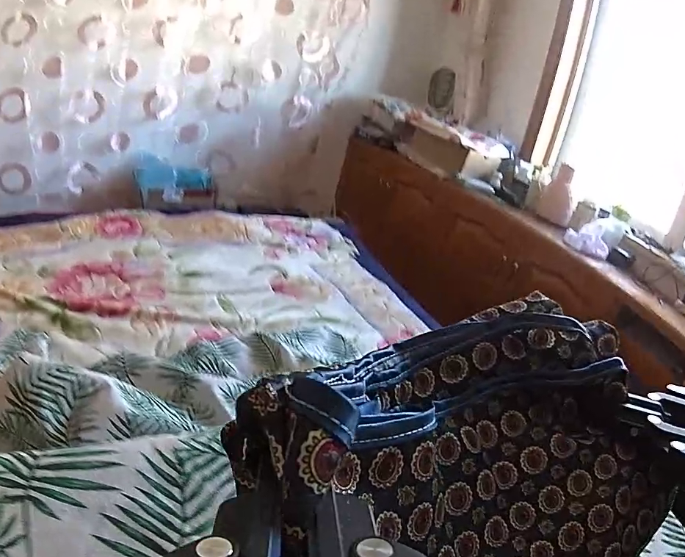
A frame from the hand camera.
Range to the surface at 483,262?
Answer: 1560 mm
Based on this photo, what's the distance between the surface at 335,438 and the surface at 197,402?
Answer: 518 mm
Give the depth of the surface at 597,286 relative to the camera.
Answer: 1221 mm
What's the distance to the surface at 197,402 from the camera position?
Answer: 563 mm
